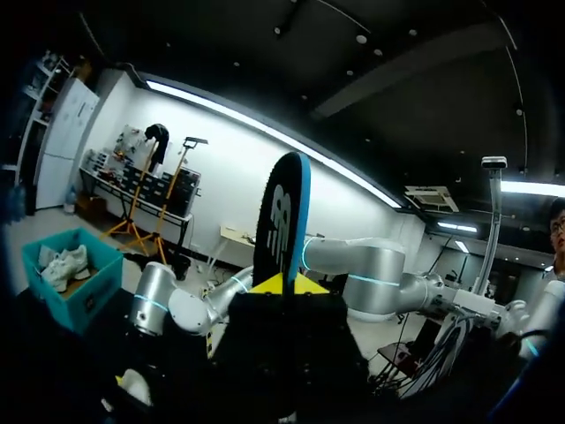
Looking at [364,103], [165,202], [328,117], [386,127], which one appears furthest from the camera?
[328,117]

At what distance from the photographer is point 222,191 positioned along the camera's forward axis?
9.770 feet

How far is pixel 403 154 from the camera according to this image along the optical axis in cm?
307.9

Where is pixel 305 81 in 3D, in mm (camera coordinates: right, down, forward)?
(293, -1969, 2401)

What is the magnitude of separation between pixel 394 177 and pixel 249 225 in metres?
3.35

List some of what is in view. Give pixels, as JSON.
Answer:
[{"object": "insole", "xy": [281, 222]}]

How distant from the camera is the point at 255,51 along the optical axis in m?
2.00

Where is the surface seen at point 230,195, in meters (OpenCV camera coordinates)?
(-0.929, -0.214, 3.034)

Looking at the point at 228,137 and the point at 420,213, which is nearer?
the point at 228,137

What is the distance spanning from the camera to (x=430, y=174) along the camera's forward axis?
3119 millimetres

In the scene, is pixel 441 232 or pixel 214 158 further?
pixel 441 232

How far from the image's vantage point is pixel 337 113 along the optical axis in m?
2.88

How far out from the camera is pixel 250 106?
2.69 m

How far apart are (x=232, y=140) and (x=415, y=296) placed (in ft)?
10.66

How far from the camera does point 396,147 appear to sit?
9.814 ft

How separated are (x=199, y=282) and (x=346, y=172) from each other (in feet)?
10.43

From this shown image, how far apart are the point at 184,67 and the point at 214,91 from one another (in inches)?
34.24

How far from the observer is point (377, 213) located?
13.688ft
